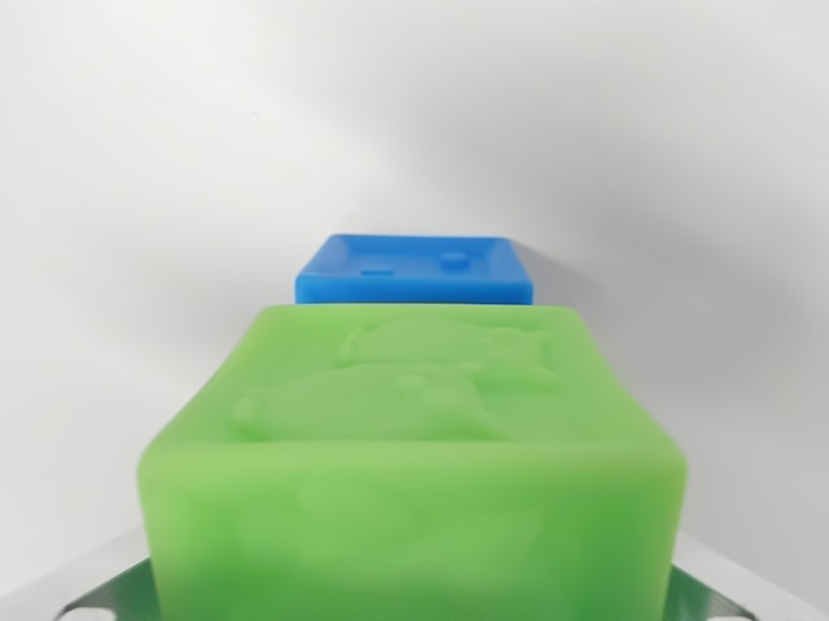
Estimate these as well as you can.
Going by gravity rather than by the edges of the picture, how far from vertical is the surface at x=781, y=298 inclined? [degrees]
90
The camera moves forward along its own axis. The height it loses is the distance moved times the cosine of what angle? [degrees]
16
